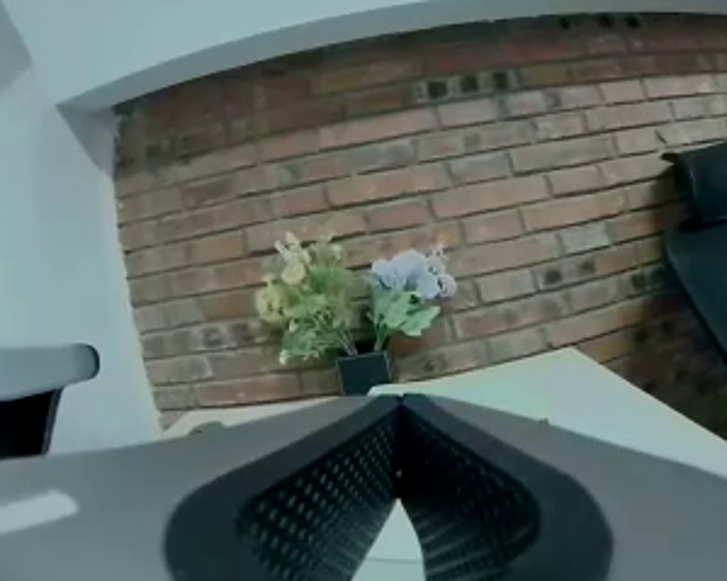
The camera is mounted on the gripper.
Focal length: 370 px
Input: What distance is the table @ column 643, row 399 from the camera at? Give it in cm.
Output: 43.0 cm
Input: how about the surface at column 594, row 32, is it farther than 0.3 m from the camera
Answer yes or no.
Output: yes
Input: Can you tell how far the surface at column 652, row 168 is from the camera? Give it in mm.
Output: 608 mm
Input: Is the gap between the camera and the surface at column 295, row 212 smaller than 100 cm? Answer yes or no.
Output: yes
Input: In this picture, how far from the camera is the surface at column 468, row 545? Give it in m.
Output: 0.079 m
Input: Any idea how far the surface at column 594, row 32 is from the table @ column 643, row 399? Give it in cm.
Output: 74.0 cm
